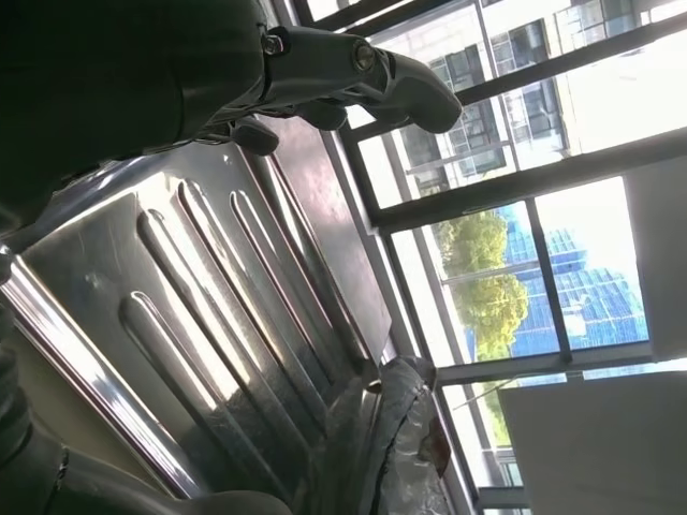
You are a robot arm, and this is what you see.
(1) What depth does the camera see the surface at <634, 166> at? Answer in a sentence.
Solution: The surface at <634, 166> appears at a camera distance of 206.1 centimeters.
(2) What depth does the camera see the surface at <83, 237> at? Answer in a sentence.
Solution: The surface at <83, 237> appears at a camera distance of 19.8 centimeters.
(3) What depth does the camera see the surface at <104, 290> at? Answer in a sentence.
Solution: The surface at <104, 290> appears at a camera distance of 20.4 centimeters.
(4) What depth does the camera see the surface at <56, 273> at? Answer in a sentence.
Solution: The surface at <56, 273> appears at a camera distance of 18.2 centimeters.
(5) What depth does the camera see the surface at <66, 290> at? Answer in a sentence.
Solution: The surface at <66, 290> appears at a camera distance of 18.5 centimeters.
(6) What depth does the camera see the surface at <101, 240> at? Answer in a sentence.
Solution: The surface at <101, 240> appears at a camera distance of 20.8 centimeters.
